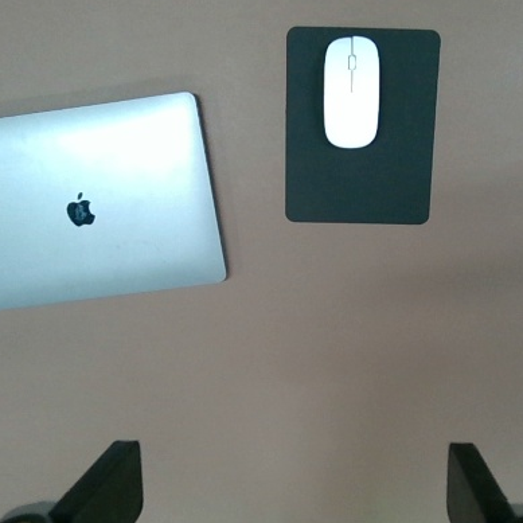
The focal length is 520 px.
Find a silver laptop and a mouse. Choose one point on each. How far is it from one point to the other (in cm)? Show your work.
Silver laptop: pixel (73, 203), depth ≈ 58.4 cm
Mouse: pixel (351, 73), depth ≈ 54.1 cm
Difference in the image plane ≈ 33.7 cm
Depth difference = 58.4 - 54.1 = 4.3 cm
Distance = √(difference in the image plane² + depth difference²) = √(33.7² + 4.3²) = 34.0 cm
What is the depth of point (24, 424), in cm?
65.8
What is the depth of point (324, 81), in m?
0.55
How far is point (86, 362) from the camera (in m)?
0.64
